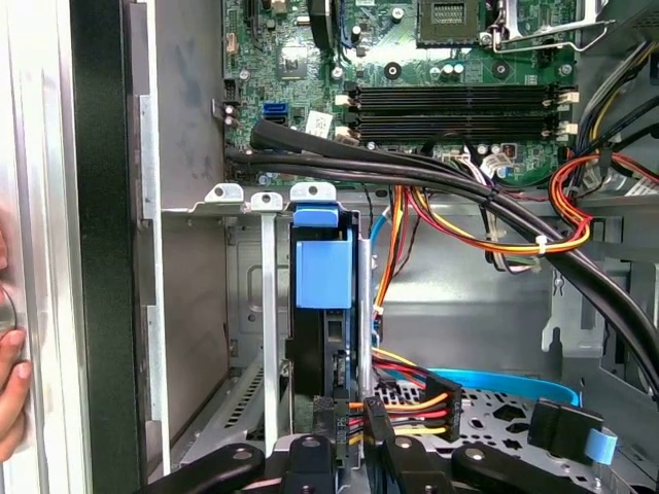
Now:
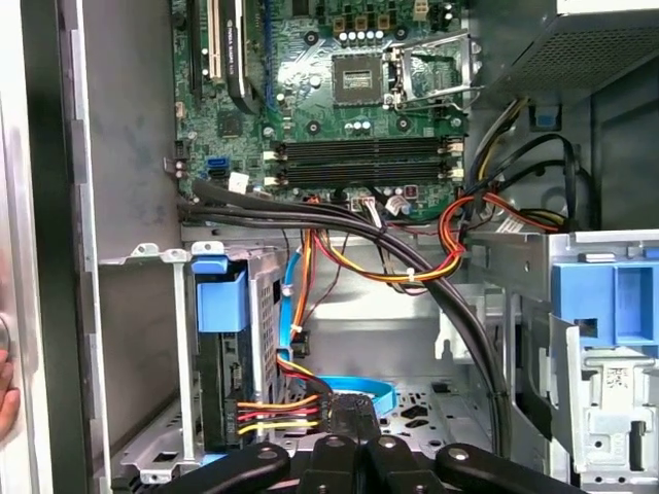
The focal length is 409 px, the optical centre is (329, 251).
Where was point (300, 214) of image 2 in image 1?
[394, 167]
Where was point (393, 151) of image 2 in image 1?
[490, 102]
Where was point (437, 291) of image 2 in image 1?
[570, 266]
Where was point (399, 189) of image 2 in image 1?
[495, 148]
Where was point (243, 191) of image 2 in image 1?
[324, 135]
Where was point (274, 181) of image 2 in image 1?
[347, 132]
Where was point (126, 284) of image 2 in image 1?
[172, 247]
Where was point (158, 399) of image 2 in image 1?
[203, 397]
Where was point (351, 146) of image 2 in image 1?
[438, 94]
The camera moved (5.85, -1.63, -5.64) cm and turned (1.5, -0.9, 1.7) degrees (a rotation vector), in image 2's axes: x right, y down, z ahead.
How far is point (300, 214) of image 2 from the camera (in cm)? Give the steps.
In image 1: (394, 167)
Lens distortion: small
Without the rotation = (394, 167) rotated by (-1.5, 0.9, -1.7) degrees = (398, 176)
Parallax in x = 398 − 300 = 98 px
Pixels from centre = 398 − 329 = 69 px
Depth = (focal length × move right − pixels from centre × move ahead) / parallax = (409 × 5.85 − 69 × (-5.64)) / 98 = (2392.65 − (-389.16)) / 98 = 2781.81 / 98 = 28.4 cm
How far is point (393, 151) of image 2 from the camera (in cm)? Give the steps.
In image 1: (490, 102)
Lens distortion: small
Without the rotation = (490, 102) rotated by (-1.5, 0.9, -1.7) degrees = (492, 108)
Parallax in x = 492 − 393 = 99 px
Pixels from centre = 492 − 329 = 163 px
Depth = (focal length × move right − pixels from centre × move ahead) / parallax = (409 × 5.85 − 163 × (-5.64)) / 99 = (2392.65 − (-919.32)) / 99 = 3311.97 / 99 = 33.5 cm
